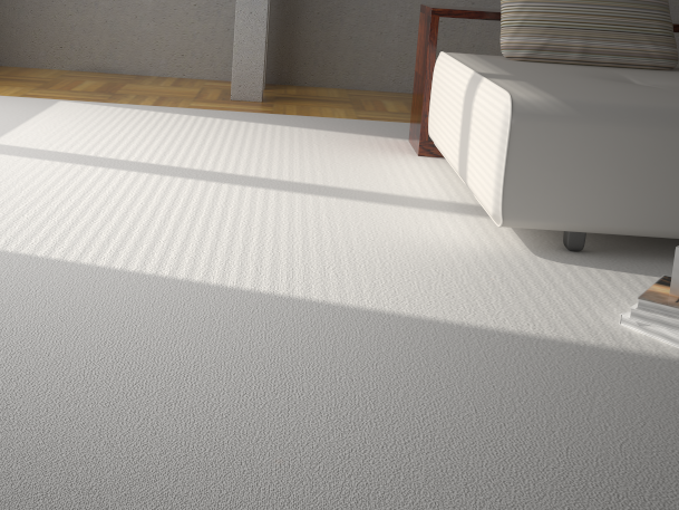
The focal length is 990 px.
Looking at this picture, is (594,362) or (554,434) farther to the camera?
(594,362)

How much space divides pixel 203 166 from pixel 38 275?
157cm

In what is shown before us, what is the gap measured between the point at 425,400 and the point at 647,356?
0.68 m

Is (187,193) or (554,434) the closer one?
(554,434)

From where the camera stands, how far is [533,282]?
9.88 feet

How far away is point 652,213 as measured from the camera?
10.7 ft

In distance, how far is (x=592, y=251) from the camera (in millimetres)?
3400

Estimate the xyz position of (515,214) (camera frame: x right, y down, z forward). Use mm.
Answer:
(567, -133, 3237)

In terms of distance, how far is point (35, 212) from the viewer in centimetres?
328

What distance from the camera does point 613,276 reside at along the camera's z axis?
10.3 feet

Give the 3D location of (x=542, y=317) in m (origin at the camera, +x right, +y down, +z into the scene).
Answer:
(0.54, 0.16, 2.73)

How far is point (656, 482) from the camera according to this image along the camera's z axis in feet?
6.30

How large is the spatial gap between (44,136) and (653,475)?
134 inches

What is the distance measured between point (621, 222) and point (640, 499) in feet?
5.08

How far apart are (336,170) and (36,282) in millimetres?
1930

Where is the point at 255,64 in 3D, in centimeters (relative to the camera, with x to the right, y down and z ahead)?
(-52, -118, 605)

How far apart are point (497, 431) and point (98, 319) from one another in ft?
3.26

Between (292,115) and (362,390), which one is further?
(292,115)

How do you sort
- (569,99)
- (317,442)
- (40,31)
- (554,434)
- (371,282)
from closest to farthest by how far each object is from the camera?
(317,442), (554,434), (371,282), (569,99), (40,31)

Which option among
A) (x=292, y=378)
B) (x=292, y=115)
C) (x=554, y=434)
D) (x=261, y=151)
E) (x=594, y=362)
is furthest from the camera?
(x=292, y=115)

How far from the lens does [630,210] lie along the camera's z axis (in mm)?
3248

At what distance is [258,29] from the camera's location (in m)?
5.98

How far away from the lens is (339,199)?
12.5 feet
